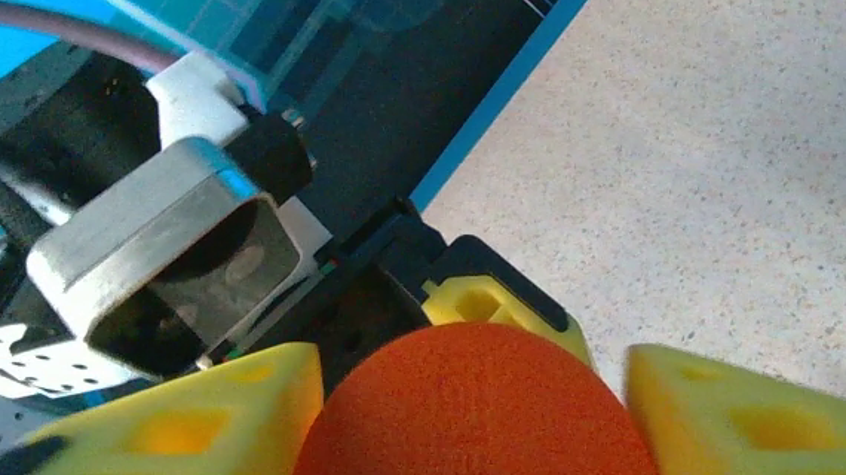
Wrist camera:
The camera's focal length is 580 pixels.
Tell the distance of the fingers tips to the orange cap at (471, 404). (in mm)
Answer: 17mm
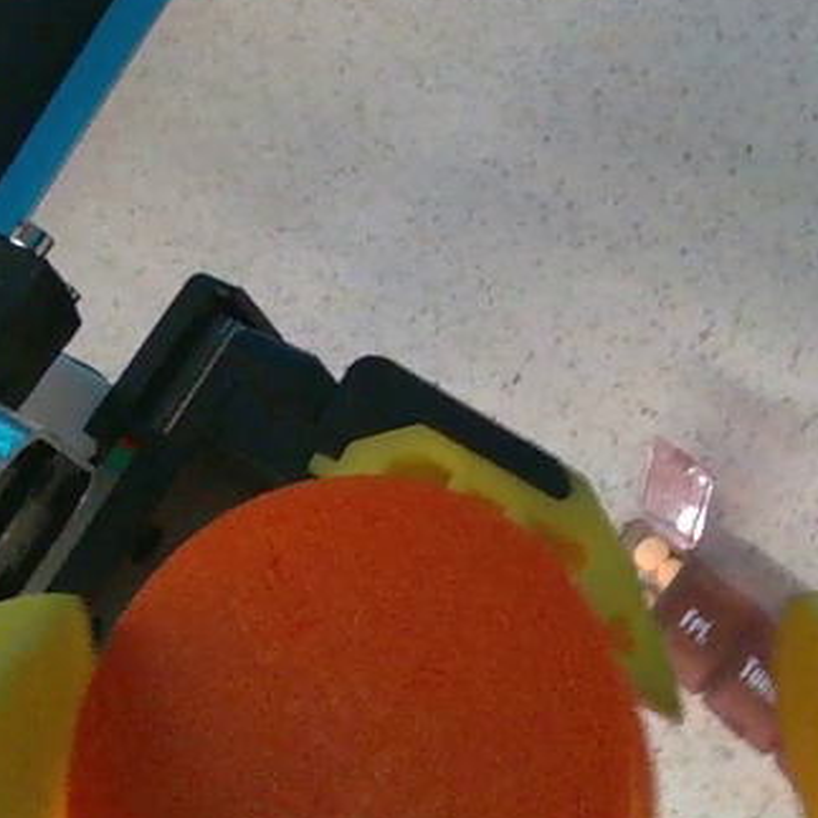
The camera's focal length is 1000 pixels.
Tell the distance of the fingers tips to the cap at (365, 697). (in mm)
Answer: 11mm
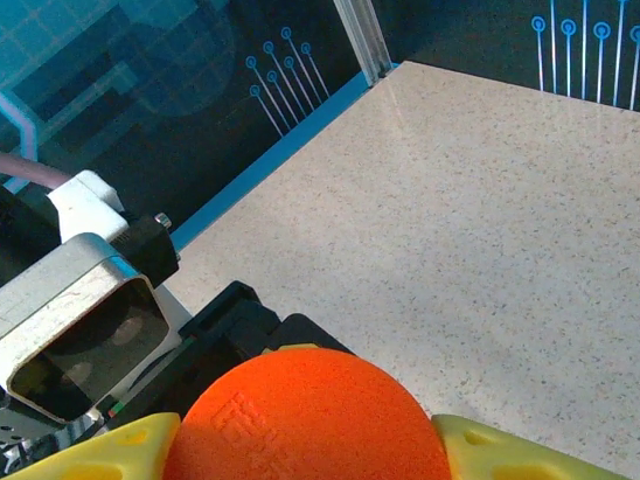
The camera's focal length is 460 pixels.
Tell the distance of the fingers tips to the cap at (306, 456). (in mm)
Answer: 18mm
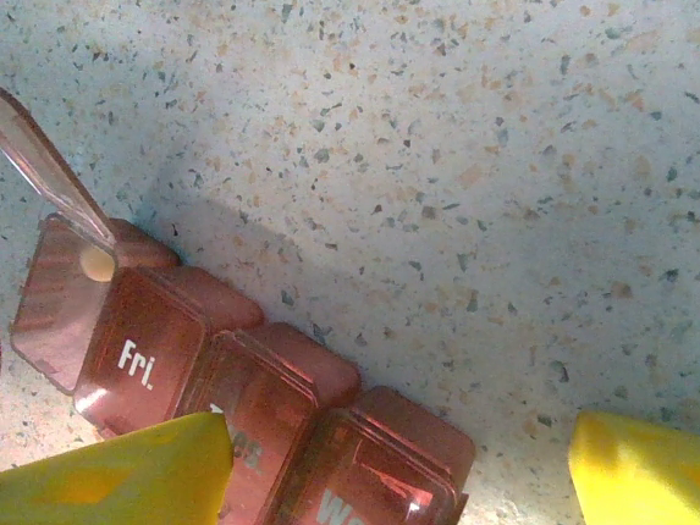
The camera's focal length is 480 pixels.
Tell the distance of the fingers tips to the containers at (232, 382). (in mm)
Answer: 35mm
